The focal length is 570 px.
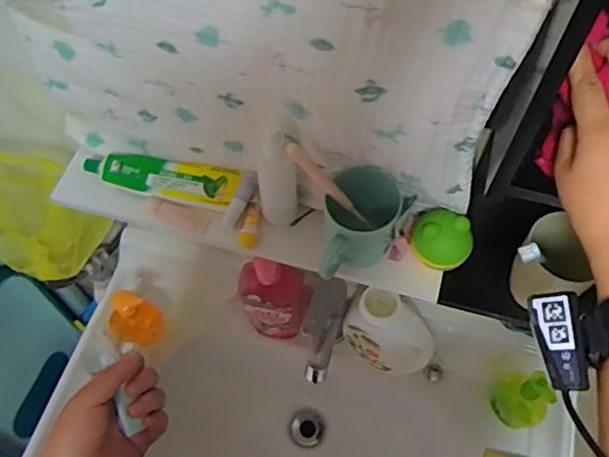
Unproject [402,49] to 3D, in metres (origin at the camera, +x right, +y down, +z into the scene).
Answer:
(0.079, -0.144, 0.459)

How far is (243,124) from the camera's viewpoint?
618 mm

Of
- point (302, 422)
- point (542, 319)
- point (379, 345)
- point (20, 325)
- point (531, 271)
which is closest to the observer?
point (542, 319)

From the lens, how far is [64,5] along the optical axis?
21.04 inches

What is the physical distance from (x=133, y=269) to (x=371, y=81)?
26.58 inches

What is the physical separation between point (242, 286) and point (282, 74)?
428mm

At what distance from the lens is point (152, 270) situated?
1.025m

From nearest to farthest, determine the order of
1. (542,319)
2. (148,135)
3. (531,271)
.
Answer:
1. (542,319)
2. (531,271)
3. (148,135)

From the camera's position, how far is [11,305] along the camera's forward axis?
48.28 inches

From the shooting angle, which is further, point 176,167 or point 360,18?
point 176,167

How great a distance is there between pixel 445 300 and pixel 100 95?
467mm

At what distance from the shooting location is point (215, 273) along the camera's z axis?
1008 mm

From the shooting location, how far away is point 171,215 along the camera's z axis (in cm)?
70.1

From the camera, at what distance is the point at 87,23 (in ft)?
1.816

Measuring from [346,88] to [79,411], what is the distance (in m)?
0.343

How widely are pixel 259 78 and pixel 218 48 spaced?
0.150ft

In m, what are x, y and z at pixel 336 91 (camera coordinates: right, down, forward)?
(0.028, -0.122, 0.507)

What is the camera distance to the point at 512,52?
1.386 feet

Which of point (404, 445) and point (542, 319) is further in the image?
point (404, 445)

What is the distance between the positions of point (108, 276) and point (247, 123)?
1.752ft

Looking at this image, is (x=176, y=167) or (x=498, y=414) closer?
(x=176, y=167)

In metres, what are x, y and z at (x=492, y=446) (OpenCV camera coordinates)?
(0.298, 0.345, 0.902)

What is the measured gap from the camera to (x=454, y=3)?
1.367 feet
